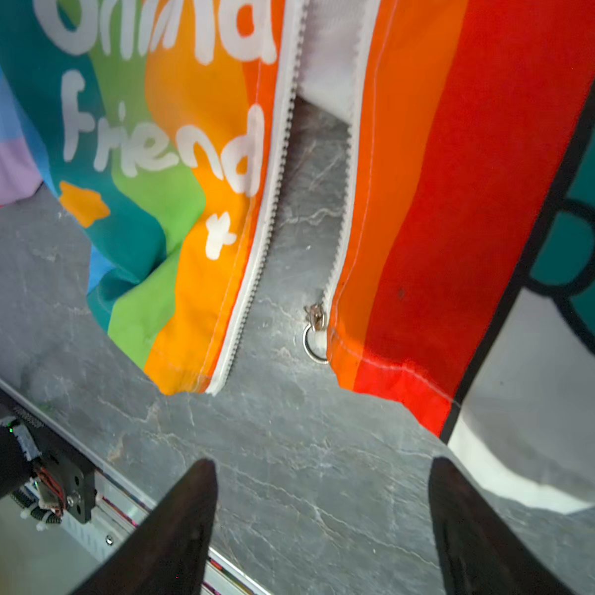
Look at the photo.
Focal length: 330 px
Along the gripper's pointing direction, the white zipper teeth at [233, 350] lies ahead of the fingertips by 9.6 centimeters.
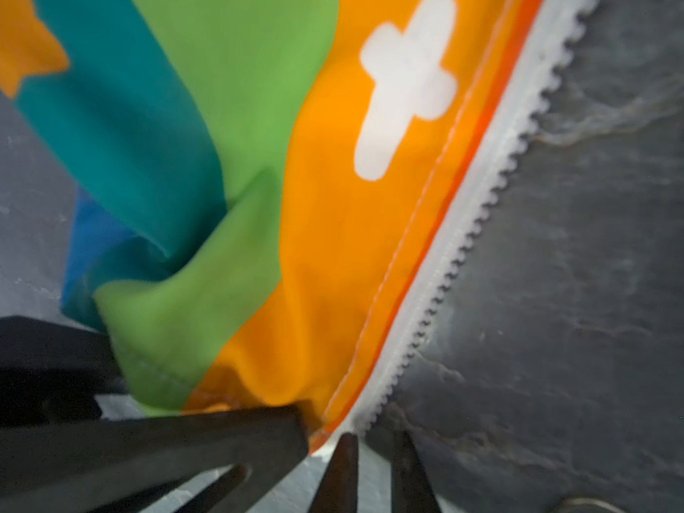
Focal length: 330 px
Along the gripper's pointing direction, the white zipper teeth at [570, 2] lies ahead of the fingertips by 0.8 centimeters.
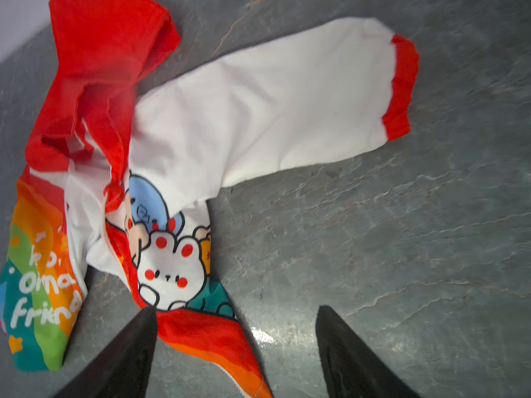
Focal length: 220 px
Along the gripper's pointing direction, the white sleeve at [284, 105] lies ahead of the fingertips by 16.8 centimeters.
